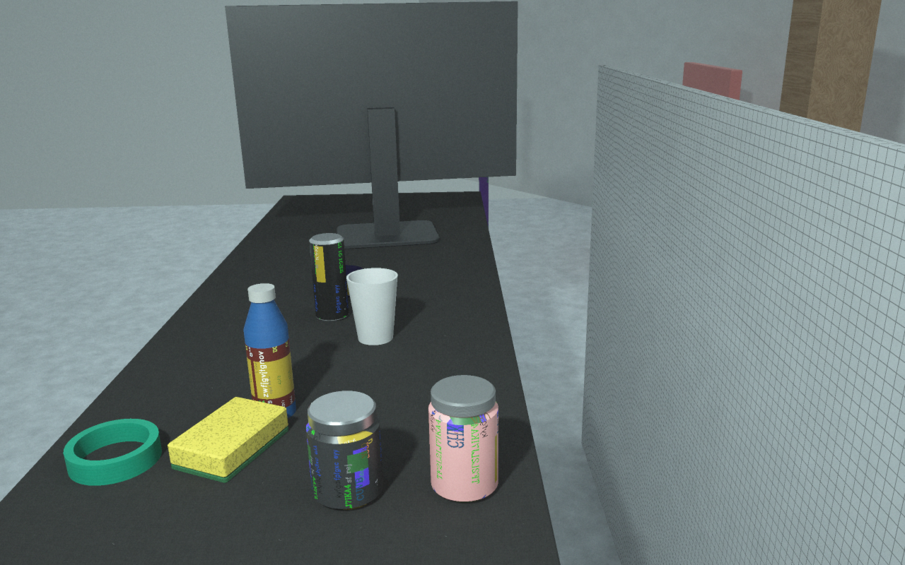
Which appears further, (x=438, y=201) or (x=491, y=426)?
(x=438, y=201)

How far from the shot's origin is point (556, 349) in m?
3.00

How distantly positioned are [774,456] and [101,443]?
0.81 meters

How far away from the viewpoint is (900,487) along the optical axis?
670 millimetres

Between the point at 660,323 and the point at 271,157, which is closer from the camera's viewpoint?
the point at 660,323

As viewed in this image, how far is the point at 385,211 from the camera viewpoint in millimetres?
1583

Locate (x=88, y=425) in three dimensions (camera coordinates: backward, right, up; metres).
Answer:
(-0.878, -0.435, -0.171)

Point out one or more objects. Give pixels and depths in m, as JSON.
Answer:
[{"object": "can", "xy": [329, 277], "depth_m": 1.139}, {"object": "sponge", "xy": [228, 439], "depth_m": 0.783}]

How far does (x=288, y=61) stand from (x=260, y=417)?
892 millimetres

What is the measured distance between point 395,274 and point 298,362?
0.615ft

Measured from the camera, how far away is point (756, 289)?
97.6 cm

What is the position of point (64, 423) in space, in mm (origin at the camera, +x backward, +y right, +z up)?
(-2509, -1323, -481)

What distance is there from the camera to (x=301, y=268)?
142.6 cm

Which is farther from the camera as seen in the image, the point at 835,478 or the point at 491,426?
the point at 835,478

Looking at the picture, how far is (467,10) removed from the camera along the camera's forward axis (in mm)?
1498

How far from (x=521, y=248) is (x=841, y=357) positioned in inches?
140.40

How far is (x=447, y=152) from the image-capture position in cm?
158.8

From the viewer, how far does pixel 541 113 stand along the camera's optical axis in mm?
5419
